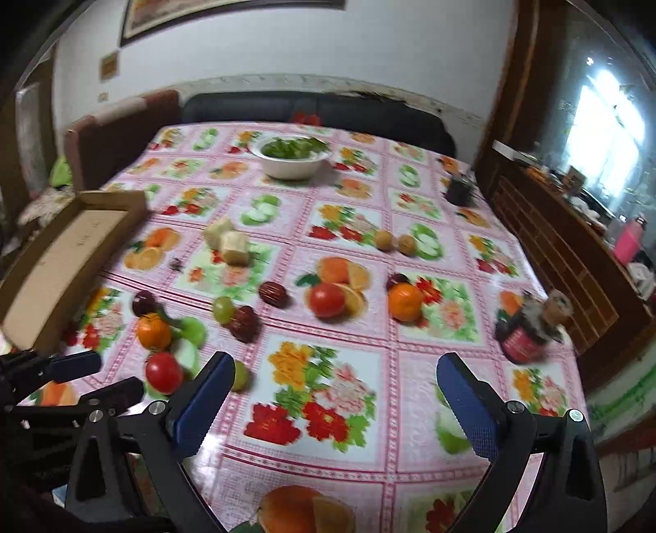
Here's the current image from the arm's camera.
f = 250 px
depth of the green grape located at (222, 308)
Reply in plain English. Close to 206 mm.
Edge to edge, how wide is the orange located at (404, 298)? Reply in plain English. Just about 33 mm.
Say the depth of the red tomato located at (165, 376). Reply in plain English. That's 146 mm.
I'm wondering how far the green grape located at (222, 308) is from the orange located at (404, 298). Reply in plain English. Around 167 mm, point to point.
